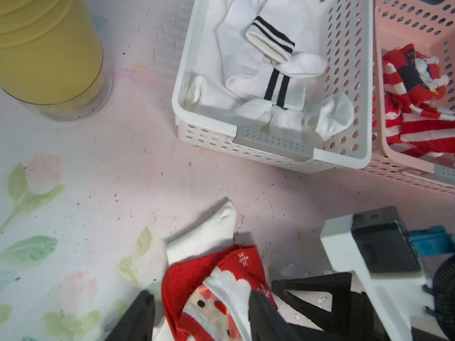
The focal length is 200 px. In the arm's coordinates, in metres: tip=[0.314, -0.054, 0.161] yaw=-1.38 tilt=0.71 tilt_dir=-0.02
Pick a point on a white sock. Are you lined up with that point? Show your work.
White sock: pixel (275, 29)
Going straight down, the gripper lands at: (179, 253)
Gap right in the image ≈ 0.141 m
Gap up in the image ≈ 0.310 m
Image right, in the arm's axes = (cos(yaw), sin(yaw)) = (cos(-1.38), sin(-1.38)) = (0.190, -0.982)
Image up, in the arm's axes = (-sin(yaw), cos(yaw)) = (0.982, 0.190)
Move = gap right * image right + gap up * image up = 0.141 * (0.190, -0.982) + 0.310 * (0.982, 0.190) = (0.331, -0.080) m
New position = tip + move = (0.314, -0.054) + (0.331, -0.080) = (0.645, -0.134) m
Length of the move = sqrt(0.331^2 + (-0.080)^2) = 0.341 m
Lined up (within 0.02 m)? 0.341 >= 0.02, so no
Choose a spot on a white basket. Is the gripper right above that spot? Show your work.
White basket: pixel (339, 4)
Going straight down, the gripper lands at: (179, 253)
Gap right in the image ≈ 0.231 m
Gap up in the image ≈ 0.336 m
Image right, in the arm's axes = (cos(yaw), sin(yaw)) = (cos(-1.38), sin(-1.38)) = (0.190, -0.982)
Image up, in the arm's axes = (-sin(yaw), cos(yaw)) = (0.982, 0.190)
Move = gap right * image right + gap up * image up = 0.231 * (0.190, -0.982) + 0.336 * (0.982, 0.190) = (0.374, -0.163) m
New position = tip + move = (0.314, -0.054) + (0.374, -0.163) = (0.688, -0.217) m
Length of the move = sqrt(0.374^2 + (-0.163)^2) = 0.408 m
Lined up (within 0.02 m)? 0.408 >= 0.02, so no
